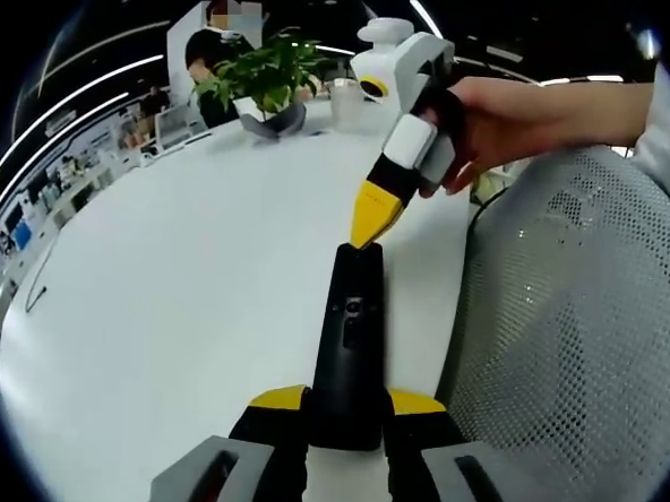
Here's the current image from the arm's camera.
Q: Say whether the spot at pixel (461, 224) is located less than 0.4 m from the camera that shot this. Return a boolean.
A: True
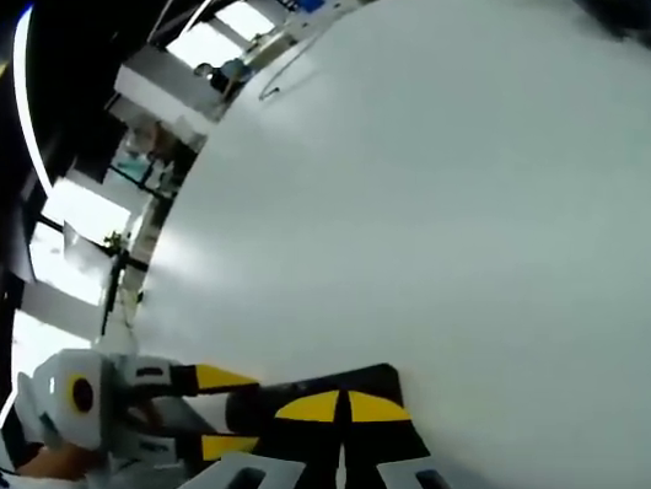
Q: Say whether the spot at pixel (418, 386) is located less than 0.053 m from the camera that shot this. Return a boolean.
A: False
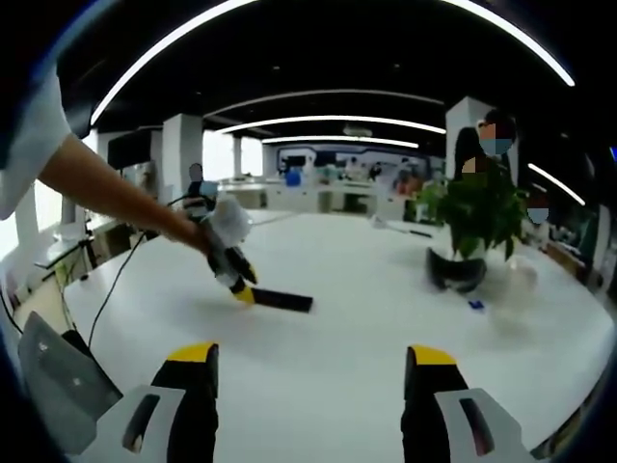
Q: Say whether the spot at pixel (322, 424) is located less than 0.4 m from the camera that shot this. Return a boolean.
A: True
